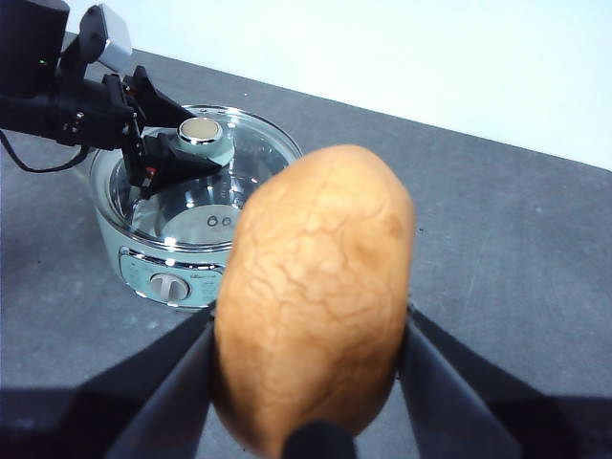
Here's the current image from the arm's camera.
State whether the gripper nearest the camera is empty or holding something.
holding something
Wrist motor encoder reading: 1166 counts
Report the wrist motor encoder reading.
The wrist motor encoder reads 1166 counts.
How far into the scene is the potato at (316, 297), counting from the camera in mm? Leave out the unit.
94
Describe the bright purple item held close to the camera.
The item held close to the camera is not purple; it is orange-brown.
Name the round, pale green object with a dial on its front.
an electric cooking pot
